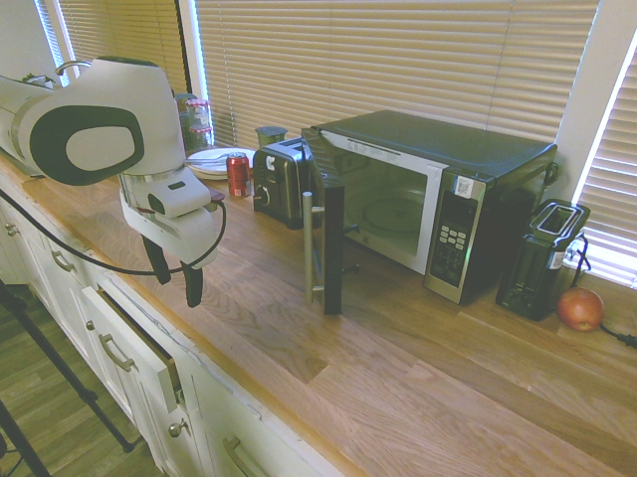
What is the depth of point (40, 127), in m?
0.382
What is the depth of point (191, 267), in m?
0.556
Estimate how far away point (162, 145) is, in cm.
48.3
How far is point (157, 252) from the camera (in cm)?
62.3
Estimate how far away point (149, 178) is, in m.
0.490
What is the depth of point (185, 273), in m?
0.564
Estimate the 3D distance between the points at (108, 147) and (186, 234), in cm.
13.0
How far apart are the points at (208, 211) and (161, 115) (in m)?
0.128
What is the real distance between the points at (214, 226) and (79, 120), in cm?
19.1
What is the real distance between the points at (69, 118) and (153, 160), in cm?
10.8
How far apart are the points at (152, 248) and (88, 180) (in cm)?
20.9
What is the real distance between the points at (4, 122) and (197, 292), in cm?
31.1
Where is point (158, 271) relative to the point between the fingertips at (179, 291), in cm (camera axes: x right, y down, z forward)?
-3.5, -3.2, 0.4
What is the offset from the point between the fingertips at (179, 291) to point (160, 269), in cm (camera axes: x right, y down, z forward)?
-3.3, -3.5, 0.6
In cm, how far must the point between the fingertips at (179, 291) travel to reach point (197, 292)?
5.6
